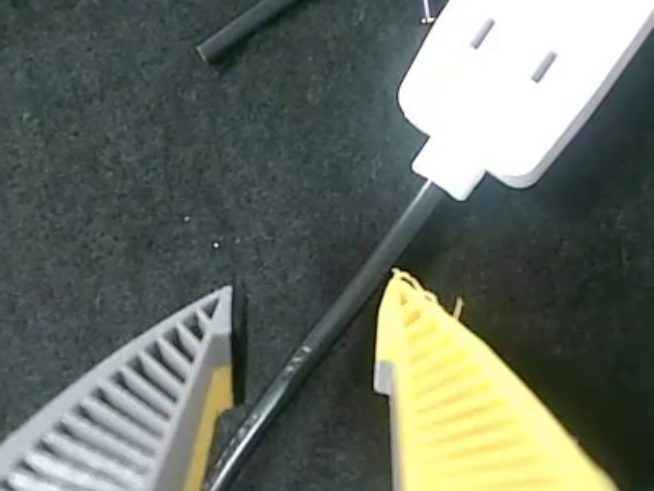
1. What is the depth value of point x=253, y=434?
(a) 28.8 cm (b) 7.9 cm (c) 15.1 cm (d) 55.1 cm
c
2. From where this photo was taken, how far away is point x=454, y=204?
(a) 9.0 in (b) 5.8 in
b
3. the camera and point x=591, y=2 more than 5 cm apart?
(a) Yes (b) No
a
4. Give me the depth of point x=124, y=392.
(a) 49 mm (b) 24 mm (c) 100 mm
c
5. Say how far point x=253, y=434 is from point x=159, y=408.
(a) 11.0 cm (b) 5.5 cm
b
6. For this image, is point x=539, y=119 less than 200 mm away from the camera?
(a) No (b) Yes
b
